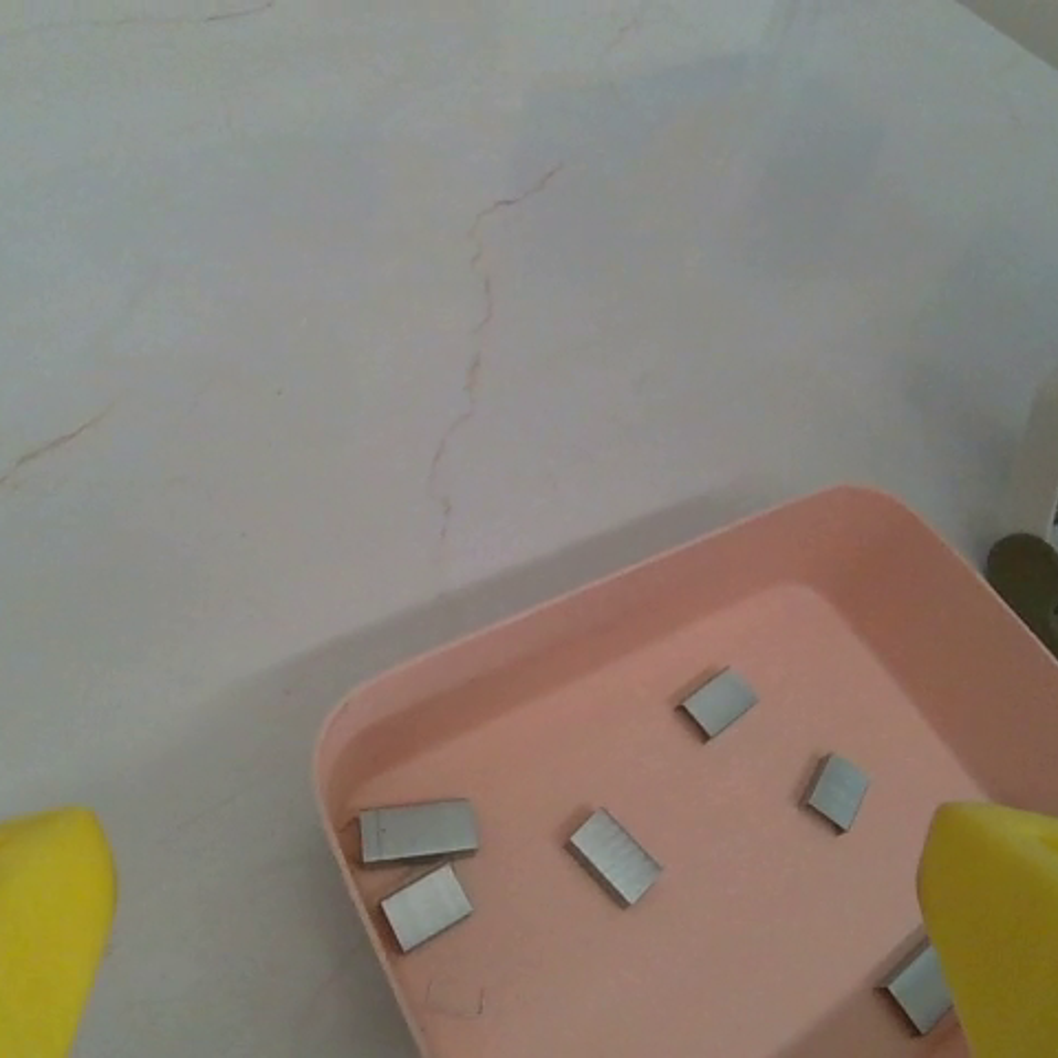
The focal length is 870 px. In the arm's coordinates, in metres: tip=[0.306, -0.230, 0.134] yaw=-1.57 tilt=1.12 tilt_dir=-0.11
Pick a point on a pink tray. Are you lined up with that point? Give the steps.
Pink tray: at (459, 686)
Where the gripper would land, going straight down: (403, 1016)
Error right in the image ≈ 0.006 m
Error up in the image ≈ 0.066 m
Image right, in the arm's axes = (cos(yaw), sin(yaw)) = (cos(-1.57), sin(-1.57)) = (0.001, -1.000)
Image up, in the arm's axes = (-sin(yaw), cos(yaw)) = (1.000, 0.001)
Move = error right × image right + error up × image up = 0.006 × (0.001, -1.000) + 0.066 × (1.000, 0.001) = (0.066, -0.006) m
Target = tip + move = (0.306, -0.230) + (0.066, -0.006) = (0.372, -0.236) m
Length of the move = √(0.066² + (-0.006)²) = 0.066 m
Lined up (within 0.02 m)? 0.066 ≥ 0.02, so no
